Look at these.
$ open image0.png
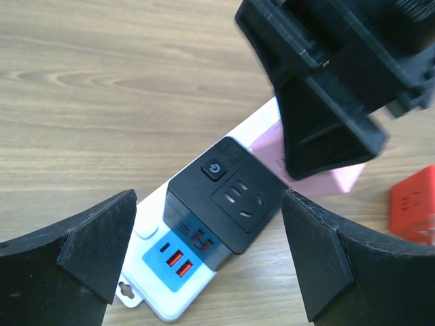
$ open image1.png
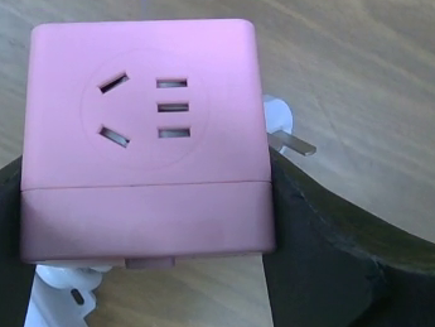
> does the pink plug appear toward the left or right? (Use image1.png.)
left
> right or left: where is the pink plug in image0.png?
right
